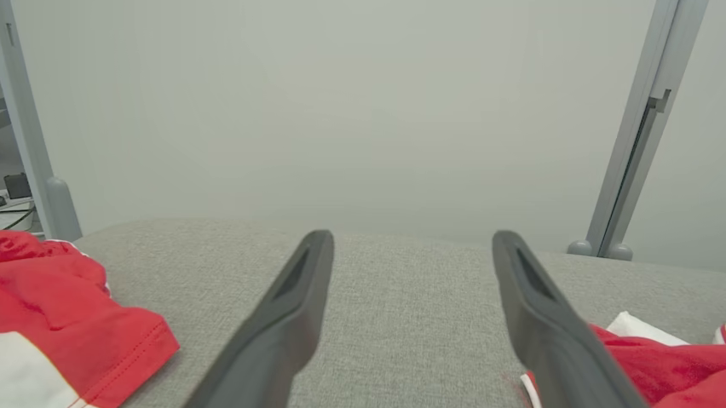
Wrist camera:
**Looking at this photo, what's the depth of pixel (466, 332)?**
0.278 metres or so.

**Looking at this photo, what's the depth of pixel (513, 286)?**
0.083 metres or so.

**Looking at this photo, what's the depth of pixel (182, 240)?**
0.418 metres or so.

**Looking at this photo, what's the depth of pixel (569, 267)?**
0.373 metres or so.

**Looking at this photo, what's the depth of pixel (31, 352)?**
0.227 metres or so.

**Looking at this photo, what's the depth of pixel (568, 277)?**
0.351 metres or so.

